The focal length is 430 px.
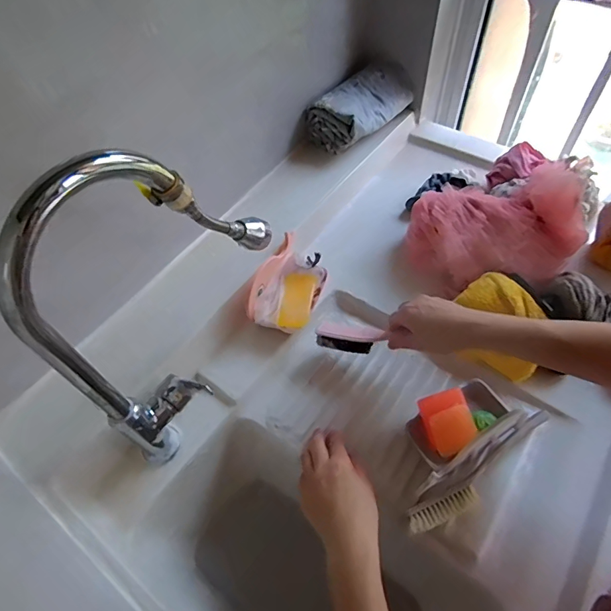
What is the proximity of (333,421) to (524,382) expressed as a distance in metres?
0.27

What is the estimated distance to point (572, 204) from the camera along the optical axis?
58.7 cm

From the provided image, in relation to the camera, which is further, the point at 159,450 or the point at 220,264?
the point at 220,264

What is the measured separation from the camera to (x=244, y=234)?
52.1cm

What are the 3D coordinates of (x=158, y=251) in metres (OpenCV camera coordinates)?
(-0.206, -0.076, 0.598)

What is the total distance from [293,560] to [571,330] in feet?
1.71

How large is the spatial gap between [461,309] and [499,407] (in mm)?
156

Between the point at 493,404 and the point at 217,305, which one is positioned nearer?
the point at 493,404

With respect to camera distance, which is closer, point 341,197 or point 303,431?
point 303,431

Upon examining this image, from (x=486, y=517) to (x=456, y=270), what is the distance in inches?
13.32

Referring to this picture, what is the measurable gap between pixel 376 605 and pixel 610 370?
12.33 inches

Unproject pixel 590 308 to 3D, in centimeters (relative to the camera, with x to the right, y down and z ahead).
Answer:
(39.1, 0.4, 58.5)

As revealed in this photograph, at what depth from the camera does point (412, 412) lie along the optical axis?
55.2 cm

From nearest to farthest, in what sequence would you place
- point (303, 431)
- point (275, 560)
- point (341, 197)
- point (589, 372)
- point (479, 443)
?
point (589, 372) < point (479, 443) < point (303, 431) < point (275, 560) < point (341, 197)

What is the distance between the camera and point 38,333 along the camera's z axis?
13.53 inches

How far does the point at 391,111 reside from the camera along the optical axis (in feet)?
2.68

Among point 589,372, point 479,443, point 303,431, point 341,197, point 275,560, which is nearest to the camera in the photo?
point 589,372

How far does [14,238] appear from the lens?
1.052 feet

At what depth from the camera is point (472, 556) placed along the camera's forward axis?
482mm

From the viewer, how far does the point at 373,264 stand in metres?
0.71

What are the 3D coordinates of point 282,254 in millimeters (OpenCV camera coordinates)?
(-36, -80, 674)

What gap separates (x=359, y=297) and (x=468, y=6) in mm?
604

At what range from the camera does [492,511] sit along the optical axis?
0.50 metres
